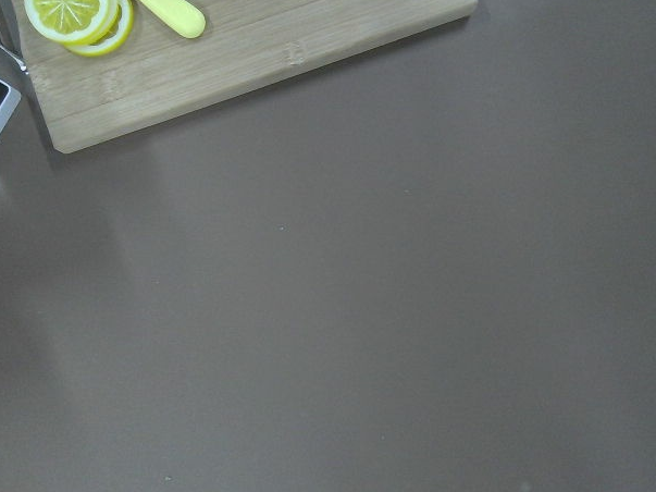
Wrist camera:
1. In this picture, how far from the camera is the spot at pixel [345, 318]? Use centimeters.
It's 38 centimeters away.
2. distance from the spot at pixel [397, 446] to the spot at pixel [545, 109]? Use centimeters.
It comes to 28 centimeters.
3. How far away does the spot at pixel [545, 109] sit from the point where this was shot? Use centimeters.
I'd say 39 centimeters.
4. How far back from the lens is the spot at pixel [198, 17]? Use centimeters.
I'd say 36 centimeters.
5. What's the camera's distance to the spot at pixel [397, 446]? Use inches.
It's roughly 15 inches from the lens.
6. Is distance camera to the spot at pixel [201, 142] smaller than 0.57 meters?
Yes.
